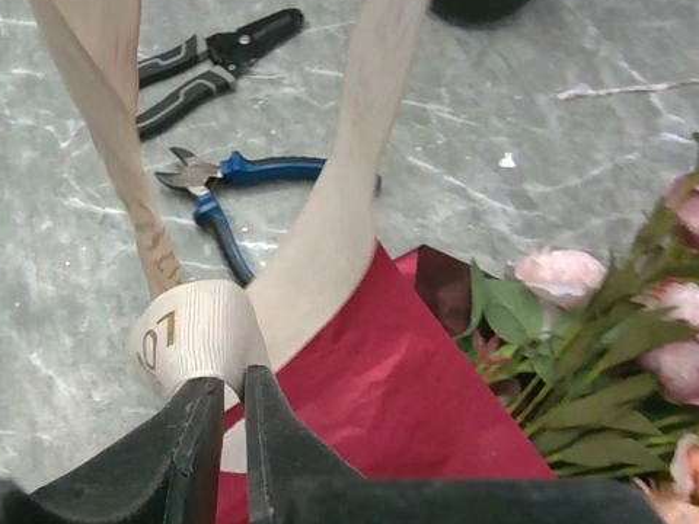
Is the pink rose at (696, 366) inside a full-height crop that spans from the image's left edge to the gripper?
Answer:
no
Could a small rightward step, from the camera's view, help line the gripper up with the pink rose at (696, 366)?
Answer:
yes
